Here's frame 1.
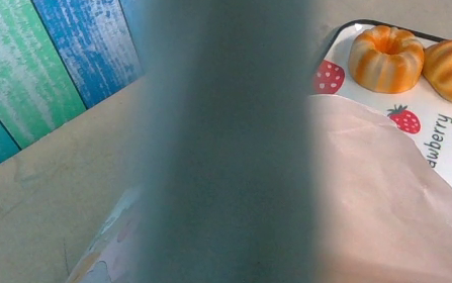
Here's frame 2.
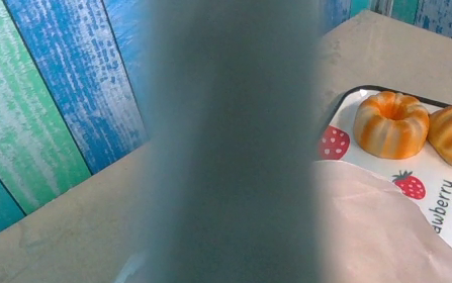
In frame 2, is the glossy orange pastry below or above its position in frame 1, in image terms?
below
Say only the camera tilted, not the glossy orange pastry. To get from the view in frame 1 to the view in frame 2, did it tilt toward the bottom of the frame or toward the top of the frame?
toward the top of the frame
